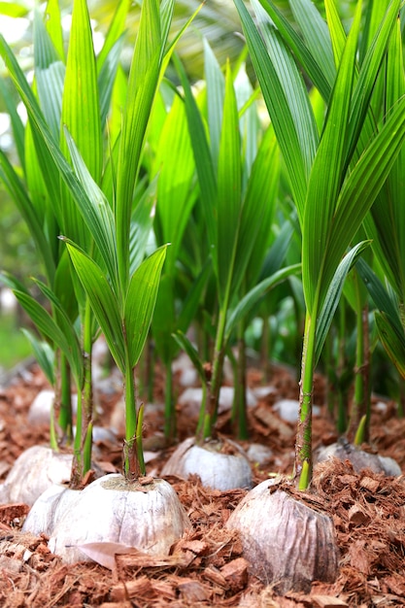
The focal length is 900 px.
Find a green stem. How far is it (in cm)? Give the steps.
Location: (84, 407)
Edge pixels: (78, 487), (87, 300)
Apparent span = √((87 − 78)² + (487 − 300)²) = 187 px
True span ≈ 32.1 cm
Distance = focal length × true span / apparent span = 900 × 32.1 / 187 = 154.5 cm
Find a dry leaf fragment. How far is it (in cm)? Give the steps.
Location: (106, 553)
Edge pixels: (78, 548), (142, 554)
Apparent span = √((142 − 78)² + (554 − 548)²) = 64 px
True span ≈ 9.3 cm
Distance = focal length × true span / apparent span = 900 × 9.3 / 64 = 130.8 cm
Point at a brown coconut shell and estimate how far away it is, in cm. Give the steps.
Location: (285, 539)
Edge pixels: (244, 498), (328, 582)
Apparent span = √((328 − 244)² + (582 − 498)²) = 119 px
True span ≈ 17.2 cm
Distance = focal length × true span / apparent span = 900 × 17.2 / 119 = 130.1 cm
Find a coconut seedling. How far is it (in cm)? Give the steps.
Location: (228, 247)
Edge pixels: (213, 484), (228, 64)
Apparent span = √((228 − 213)² + (484 − 64)²) = 420 px
True span ≈ 81.7 cm
Distance = focal length × true span / apparent span = 900 × 81.7 / 420 = 175.1 cm
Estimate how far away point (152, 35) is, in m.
1.305
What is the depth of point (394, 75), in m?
1.439
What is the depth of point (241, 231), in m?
1.754
